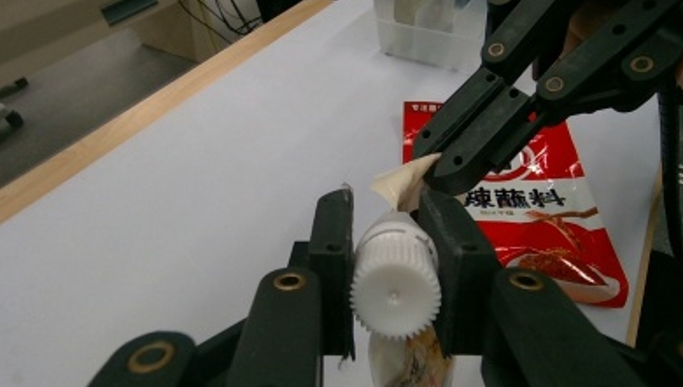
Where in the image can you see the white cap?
(394, 293)

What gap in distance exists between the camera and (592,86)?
0.119 metres

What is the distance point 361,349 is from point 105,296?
0.206m

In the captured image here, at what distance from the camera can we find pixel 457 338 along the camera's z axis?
7.1 cm

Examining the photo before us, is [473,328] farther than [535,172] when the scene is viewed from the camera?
No

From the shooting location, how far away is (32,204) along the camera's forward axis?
378 millimetres

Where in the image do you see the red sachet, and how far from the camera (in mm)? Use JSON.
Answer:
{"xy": [545, 226], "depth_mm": 282}

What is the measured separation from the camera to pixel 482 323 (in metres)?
0.070

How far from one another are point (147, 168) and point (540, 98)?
0.385 m

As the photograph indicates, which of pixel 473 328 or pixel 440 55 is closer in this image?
pixel 473 328

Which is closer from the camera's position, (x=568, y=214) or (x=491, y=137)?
(x=491, y=137)

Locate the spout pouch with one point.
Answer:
(412, 375)

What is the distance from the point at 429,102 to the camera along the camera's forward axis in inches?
15.79

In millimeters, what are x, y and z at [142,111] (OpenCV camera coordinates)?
(-262, -108, 505)

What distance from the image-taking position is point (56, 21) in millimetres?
1207

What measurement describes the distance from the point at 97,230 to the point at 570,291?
39.3 centimetres

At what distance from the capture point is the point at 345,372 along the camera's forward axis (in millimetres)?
247

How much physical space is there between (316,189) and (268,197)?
0.045 meters

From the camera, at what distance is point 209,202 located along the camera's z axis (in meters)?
0.360

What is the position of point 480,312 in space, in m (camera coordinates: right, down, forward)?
(0.026, 0.022, 0.069)
